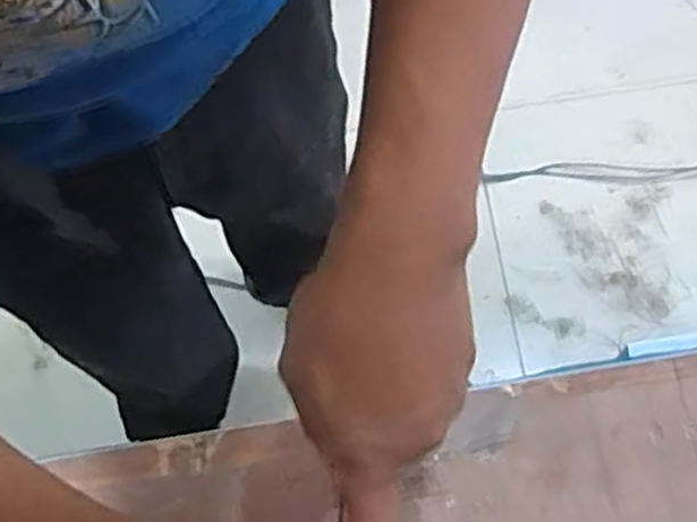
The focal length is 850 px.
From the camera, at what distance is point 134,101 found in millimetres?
488

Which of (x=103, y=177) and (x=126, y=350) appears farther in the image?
(x=126, y=350)

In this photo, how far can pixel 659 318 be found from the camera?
131.3 centimetres

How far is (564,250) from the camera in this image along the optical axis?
1390 mm

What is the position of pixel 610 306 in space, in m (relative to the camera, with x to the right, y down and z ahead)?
(0.428, 0.075, 1.335)

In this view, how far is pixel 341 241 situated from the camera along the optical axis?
32.5 centimetres

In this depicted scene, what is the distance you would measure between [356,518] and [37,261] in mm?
345

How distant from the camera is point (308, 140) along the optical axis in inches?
27.78

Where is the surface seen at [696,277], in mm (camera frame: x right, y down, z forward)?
(575, 29, 1339)

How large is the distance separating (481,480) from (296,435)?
10.9cm

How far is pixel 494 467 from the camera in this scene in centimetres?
46.6

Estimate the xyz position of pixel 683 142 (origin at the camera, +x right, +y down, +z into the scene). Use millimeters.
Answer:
(589, -207, 1437)

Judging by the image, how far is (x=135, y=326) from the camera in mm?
768

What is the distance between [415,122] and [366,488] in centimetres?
15.3

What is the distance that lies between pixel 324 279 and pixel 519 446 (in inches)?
7.79

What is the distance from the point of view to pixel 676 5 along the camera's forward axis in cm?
157.4

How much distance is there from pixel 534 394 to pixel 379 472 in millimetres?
156

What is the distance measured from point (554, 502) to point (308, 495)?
138 mm

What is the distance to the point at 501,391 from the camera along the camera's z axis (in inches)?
18.92
